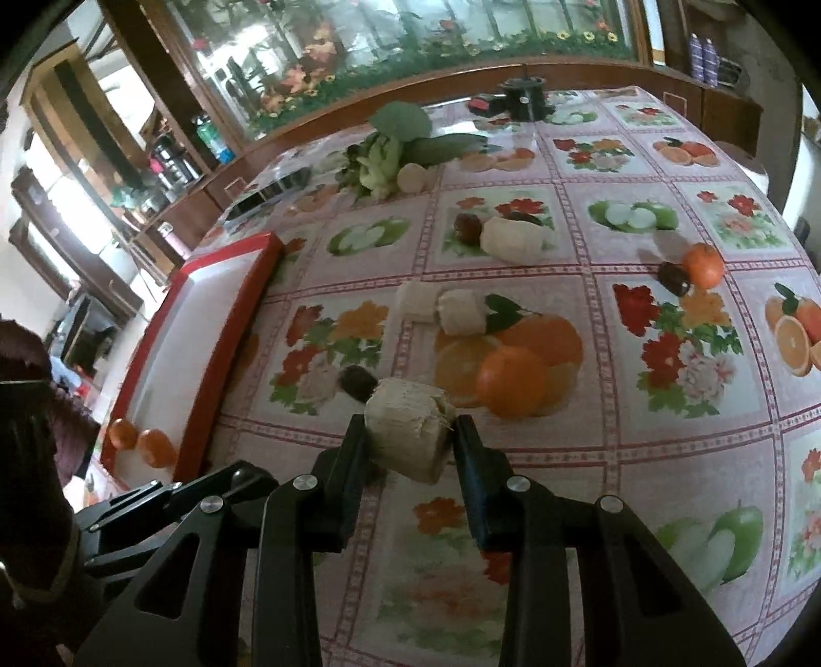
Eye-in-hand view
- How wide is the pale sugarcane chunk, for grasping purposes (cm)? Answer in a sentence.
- Measured across, the pale sugarcane chunk comes to 3 cm.
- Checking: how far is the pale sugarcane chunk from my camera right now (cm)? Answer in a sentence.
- Seen from the camera, the pale sugarcane chunk lies at a depth of 10 cm.
